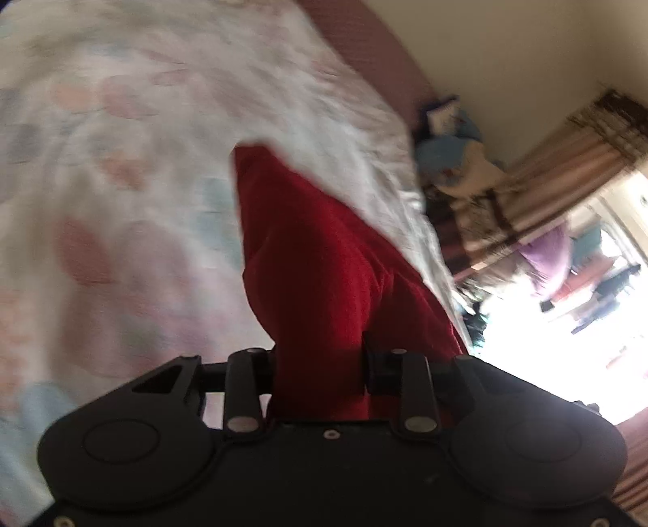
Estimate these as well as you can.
> As seen in the photo, which lies farther from the camera: the cream wall seen at x=506, y=49 or the bed cover seen at x=121, y=183? Reply in plain English.
The cream wall is the farther one.
> If you stretched a string from the bed cover seen at x=121, y=183 straight to the cream wall seen at x=506, y=49, how long would it be (feet)? Roughly is fine. Reply in plain English.
They're about 7 feet apart.
> Could you estimate how far the striped beige curtain seen at x=559, y=170 is from the camera (feet)? Roughly is fine. Reply in plain English.
It's roughly 5 feet from the lens.
> Which is the more distant of pixel x=308, y=25 and pixel x=525, y=418? Reply in plain English.
Pixel x=308, y=25 is further.
